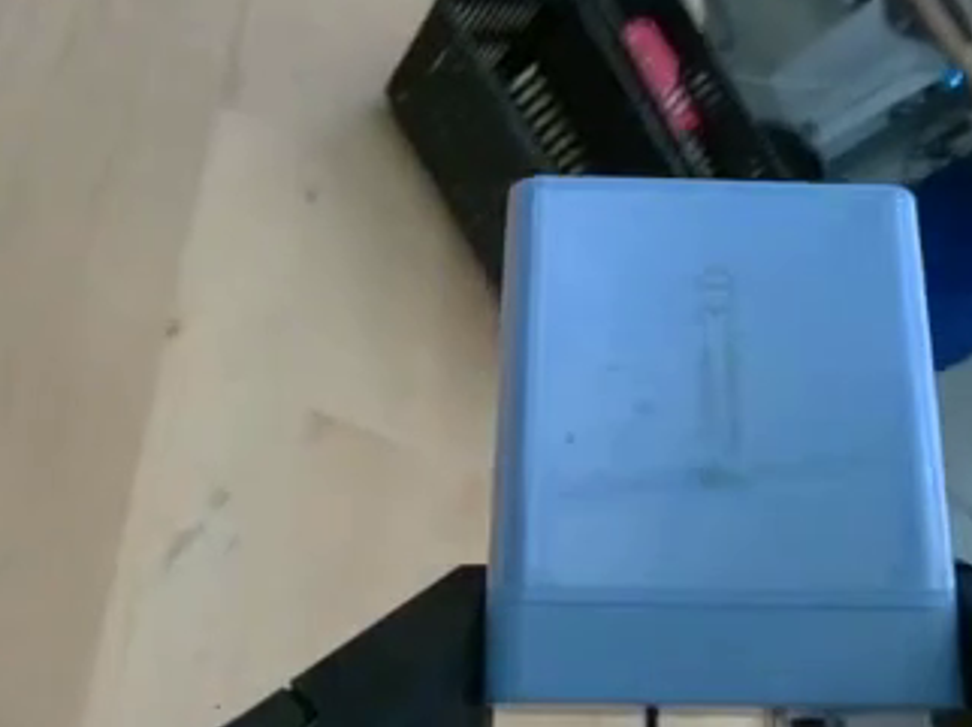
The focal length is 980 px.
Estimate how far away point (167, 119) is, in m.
0.298
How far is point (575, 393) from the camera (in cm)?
9.6
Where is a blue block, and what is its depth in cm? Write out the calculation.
Position in the image: (722, 571)
Edge pixels: (723, 705), (733, 184)
Span in the image = √((733 - 723)² + (705 - 184)²) = 521 px
Physical span ≈ 5.3 cm
Distance = focal length · physical span / span in the image = 980 · 5.3 / 521 = 10.0 cm
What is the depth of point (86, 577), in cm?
22.6
